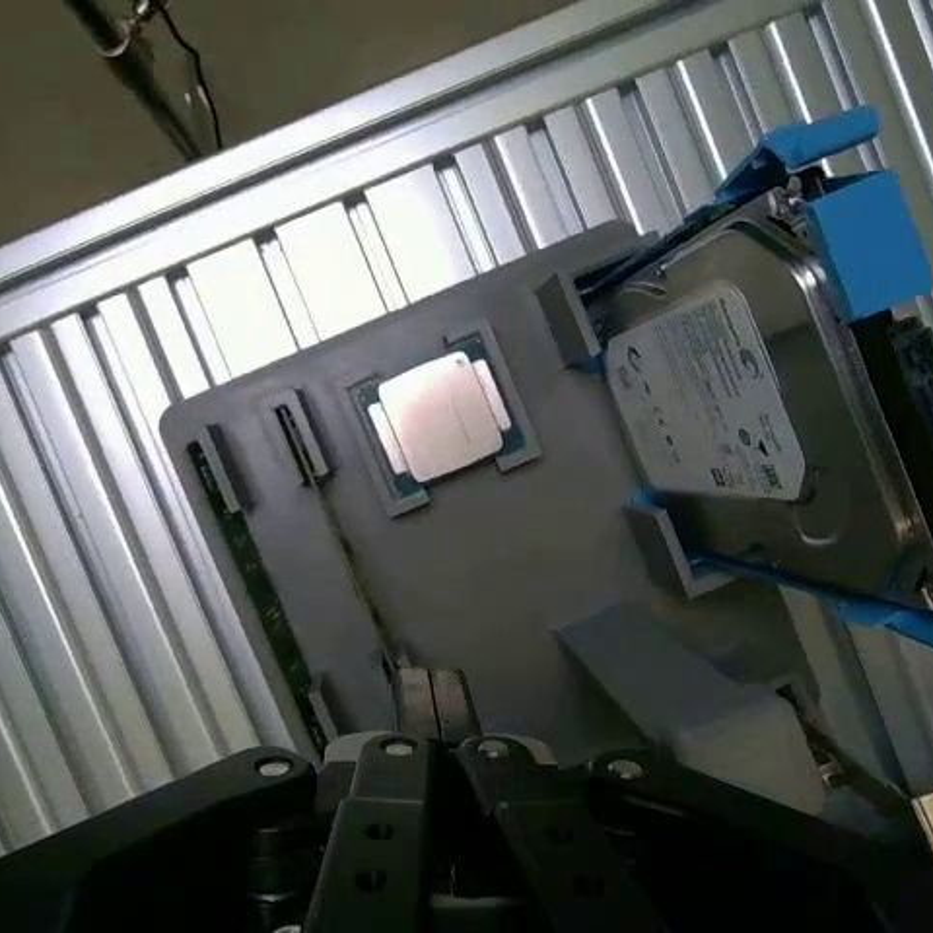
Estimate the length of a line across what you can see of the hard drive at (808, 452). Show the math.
Actual span ≈ 9.9 cm
Endpoints: (705, 228), (874, 595)
Span in pixels = √((874 − 705)² + (595 − 228)²) = 404 px
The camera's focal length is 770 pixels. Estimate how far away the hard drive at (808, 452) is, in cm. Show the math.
Distance = focal length × actual span / span in pixels = 770 × 9.9 / 404 = 18.9 cm
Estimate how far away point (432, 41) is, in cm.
111.2
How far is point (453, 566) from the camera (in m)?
0.310
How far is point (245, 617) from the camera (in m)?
0.316
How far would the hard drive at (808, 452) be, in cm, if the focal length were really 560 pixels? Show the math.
Distance = focal length × actual span / span in pixels = 560 × 9.9 / 404 = 13.7 cm
